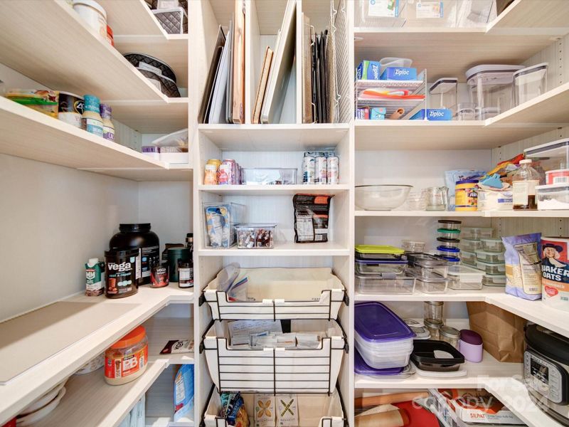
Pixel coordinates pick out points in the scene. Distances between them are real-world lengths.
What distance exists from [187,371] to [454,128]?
1.62 m

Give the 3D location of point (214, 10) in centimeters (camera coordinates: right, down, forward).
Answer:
(-35, -102, 113)

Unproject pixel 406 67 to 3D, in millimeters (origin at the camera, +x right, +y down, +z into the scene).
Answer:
(579, -694, 1067)

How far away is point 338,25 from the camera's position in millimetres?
1097

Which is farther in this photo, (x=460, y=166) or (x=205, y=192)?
(x=460, y=166)

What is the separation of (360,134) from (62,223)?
1318 mm

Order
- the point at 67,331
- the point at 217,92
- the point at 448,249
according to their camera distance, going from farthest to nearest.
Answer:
the point at 448,249, the point at 217,92, the point at 67,331

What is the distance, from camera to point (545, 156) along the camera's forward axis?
853 millimetres

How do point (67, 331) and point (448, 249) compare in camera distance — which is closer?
point (67, 331)

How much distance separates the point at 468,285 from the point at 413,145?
0.75 meters

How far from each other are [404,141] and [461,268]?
0.70 meters

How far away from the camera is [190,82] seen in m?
0.95

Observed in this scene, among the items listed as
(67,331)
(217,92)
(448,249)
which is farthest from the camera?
(448,249)

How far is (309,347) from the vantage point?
99 centimetres

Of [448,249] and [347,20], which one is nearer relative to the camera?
[347,20]

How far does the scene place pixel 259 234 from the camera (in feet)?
3.37

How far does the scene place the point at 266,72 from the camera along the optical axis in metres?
0.95

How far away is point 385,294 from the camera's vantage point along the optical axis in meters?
1.02

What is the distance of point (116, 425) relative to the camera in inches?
27.1

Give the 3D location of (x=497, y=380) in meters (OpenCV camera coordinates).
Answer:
(0.93, 0.73, 0.99)

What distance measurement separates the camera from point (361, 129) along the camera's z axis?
1019 millimetres

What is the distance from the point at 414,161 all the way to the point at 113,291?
5.36 feet

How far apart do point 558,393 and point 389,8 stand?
1.60m
